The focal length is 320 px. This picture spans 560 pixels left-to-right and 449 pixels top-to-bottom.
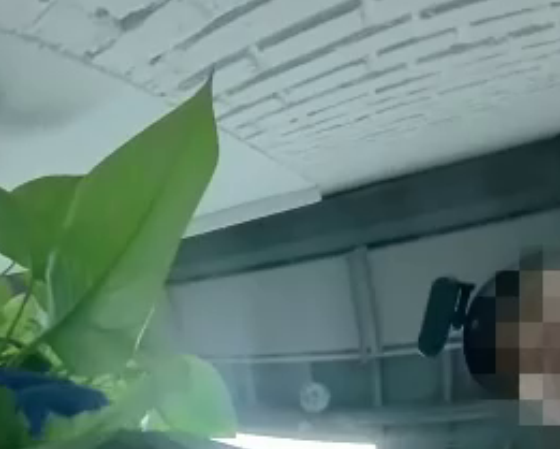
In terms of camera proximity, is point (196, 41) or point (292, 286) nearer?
point (196, 41)

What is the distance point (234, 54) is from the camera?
1.165ft

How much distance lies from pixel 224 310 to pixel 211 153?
2.17m

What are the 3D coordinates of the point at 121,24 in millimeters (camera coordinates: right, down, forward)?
(-119, -178, 237)

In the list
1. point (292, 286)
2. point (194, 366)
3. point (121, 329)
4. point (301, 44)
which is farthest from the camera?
point (292, 286)

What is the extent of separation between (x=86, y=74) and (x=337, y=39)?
0.29 m

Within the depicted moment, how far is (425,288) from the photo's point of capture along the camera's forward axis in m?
1.92

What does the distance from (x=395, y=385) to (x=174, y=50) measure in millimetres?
2580

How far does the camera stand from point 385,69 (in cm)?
51.7

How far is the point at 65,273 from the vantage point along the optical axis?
0.18 metres

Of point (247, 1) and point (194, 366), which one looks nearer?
point (247, 1)

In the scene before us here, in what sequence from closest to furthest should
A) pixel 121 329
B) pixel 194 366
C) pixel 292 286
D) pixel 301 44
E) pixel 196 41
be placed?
pixel 121 329
pixel 196 41
pixel 301 44
pixel 194 366
pixel 292 286

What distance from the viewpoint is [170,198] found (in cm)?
17.2

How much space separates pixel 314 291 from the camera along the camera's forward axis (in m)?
2.06

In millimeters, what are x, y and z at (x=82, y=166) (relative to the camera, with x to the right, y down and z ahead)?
(-328, -111, 485)

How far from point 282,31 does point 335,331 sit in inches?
75.30

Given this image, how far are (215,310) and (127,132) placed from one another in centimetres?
196.1

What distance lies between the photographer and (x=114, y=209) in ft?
0.57

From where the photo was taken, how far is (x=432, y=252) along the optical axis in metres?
1.92

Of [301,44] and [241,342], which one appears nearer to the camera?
[301,44]

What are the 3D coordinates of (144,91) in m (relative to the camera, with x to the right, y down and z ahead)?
(-0.148, -0.164, 0.354)

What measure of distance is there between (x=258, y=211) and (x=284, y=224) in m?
0.84

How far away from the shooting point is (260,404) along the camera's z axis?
2.49m
